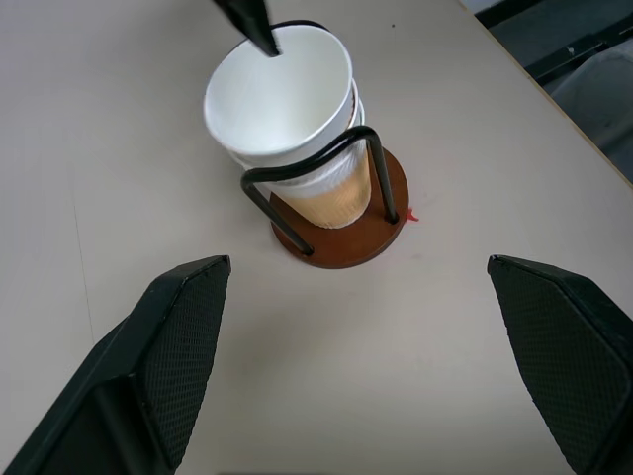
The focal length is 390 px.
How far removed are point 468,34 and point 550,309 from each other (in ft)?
1.015

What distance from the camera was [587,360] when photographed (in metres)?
0.065

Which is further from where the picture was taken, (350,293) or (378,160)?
(350,293)

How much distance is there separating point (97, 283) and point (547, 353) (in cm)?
33.8

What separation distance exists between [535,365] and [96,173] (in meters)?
0.393

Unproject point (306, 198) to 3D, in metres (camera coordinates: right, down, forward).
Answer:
(-0.006, -0.021, 0.206)

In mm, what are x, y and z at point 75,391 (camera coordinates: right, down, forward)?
(-35, 23, 57)

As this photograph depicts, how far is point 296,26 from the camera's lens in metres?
0.178

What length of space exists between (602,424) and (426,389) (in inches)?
7.29

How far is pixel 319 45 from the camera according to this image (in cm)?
17.5

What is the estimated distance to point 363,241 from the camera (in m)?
0.269

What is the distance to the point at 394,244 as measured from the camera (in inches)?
10.65

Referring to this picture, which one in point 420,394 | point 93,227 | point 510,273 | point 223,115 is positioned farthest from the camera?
point 93,227

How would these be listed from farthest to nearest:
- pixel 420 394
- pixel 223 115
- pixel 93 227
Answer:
pixel 93 227, pixel 420 394, pixel 223 115

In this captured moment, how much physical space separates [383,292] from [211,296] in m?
0.187

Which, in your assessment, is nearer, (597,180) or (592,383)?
(592,383)

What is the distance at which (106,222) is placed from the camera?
13.54 inches

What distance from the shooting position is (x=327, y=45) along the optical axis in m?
0.173

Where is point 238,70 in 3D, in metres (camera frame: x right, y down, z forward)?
(-0.037, -0.080, 0.186)

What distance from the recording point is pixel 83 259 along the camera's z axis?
1.106 feet

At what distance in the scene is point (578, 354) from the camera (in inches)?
2.68

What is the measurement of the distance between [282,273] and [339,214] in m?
0.068

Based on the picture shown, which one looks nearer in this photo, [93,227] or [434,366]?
[434,366]
